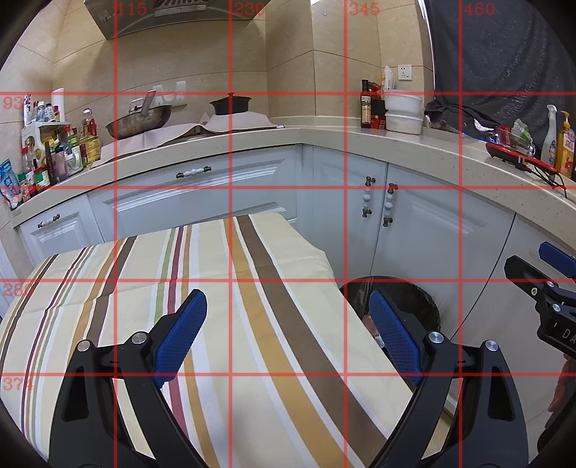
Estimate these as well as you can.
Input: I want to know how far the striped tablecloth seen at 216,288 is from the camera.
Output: Roughly 30.1 cm from the viewpoint.
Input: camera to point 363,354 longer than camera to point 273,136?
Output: No.
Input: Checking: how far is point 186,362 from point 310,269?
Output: approx 21.8 cm
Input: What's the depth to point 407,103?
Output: Around 71.7 cm.
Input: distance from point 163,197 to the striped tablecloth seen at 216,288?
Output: Estimated: 49.9 cm.
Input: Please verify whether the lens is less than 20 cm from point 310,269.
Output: No.
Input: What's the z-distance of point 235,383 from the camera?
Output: Around 17.7 cm.
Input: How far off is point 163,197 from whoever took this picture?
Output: Close to 64.1 cm.
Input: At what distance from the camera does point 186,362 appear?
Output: 19.3 cm.
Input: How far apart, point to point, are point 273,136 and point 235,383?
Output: 72.9 cm
